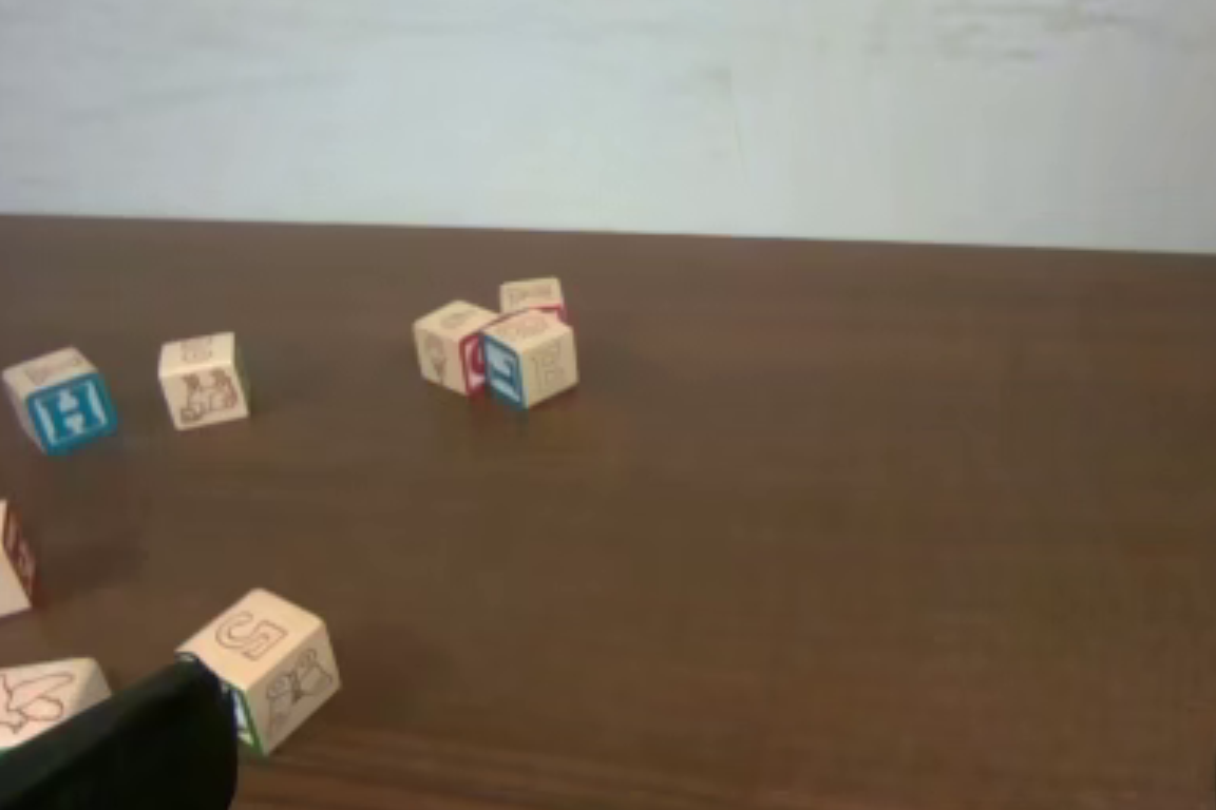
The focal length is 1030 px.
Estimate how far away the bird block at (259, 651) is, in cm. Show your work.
True span ≈ 3.9 cm
Endpoints: (229, 612), (309, 715)
Span in the image = √((309 − 229)² + (715 − 612)²) = 130 px
Distance = focal length × true span ÷ span in the image = 1030 × 3.9 ÷ 130 = 30.9 cm
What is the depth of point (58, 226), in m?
0.66
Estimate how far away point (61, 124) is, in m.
0.65
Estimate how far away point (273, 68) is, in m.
0.61
